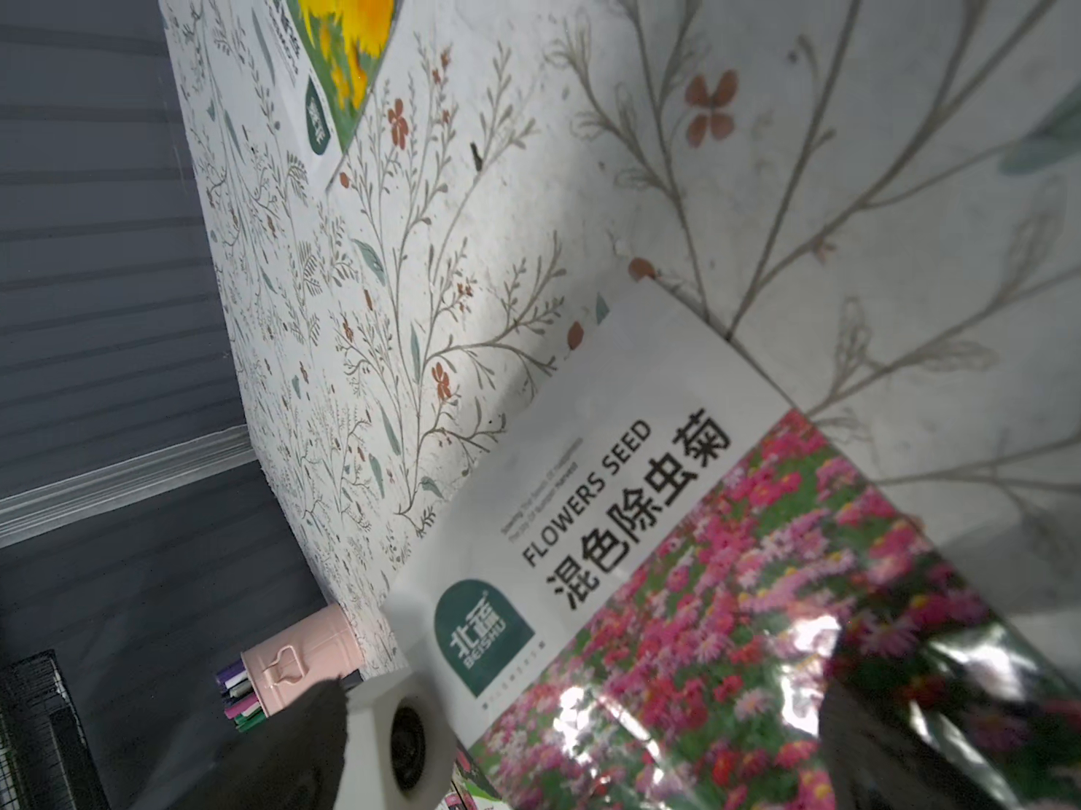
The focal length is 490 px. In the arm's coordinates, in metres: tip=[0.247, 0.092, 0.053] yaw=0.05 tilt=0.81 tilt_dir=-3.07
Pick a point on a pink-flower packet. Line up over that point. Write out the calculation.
Pink-flower packet: at (709, 606)
Spot straight below the gripper: (688, 620)
Offset right in the picture: about 0.002 m
Offset up in the picture: about 0.003 m
Picture right, in the arm's axes = (cos(yaw), sin(yaw)) = (cos(0.05), sin(0.05)) = (0.999, 0.050)
Picture up, in the arm's axes = (-sin(yaw), cos(yaw)) = (-0.050, 0.999)
Move = offset right * picture right + offset up * picture up = 0.002 * (0.999, 0.050) + 0.003 * (-0.050, 0.999) = (0.002, 0.003) m
Goal = tip + move = (0.247, 0.092) + (0.002, 0.003) = (0.249, 0.095) m
Distance to move = sqrt(0.002^2 + 0.003^2) = 0.004 m
Lined up before moving (within 0.02 m)? 0.004 < 0.02, so yes
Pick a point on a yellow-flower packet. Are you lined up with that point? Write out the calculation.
Yellow-flower packet: at (337, 60)
Spot straight below the gripper: (688, 620)
Offset right in the picture: about -0.190 m
Offset up in the picture: about 0.120 m
Picture right, in the arm's axes = (cos(yaw), sin(yaw)) = (cos(0.05), sin(0.05)) = (0.999, 0.050)
Picture up, in the arm's axes = (-sin(yaw), cos(yaw)) = (-0.050, 0.999)
Move = offset right * picture right + offset up * picture up = -0.190 * (0.999, 0.050) + 0.120 * (-0.050, 0.999) = (-0.196, 0.110) m
Goal = tip + move = (0.247, 0.092) + (-0.196, 0.110) = (0.051, 0.202) m
Distance to move = sqrt((-0.196)^2 + 0.110^2) = 0.225 m
Lined up (within 0.02 m)? 0.225 >= 0.02, so no
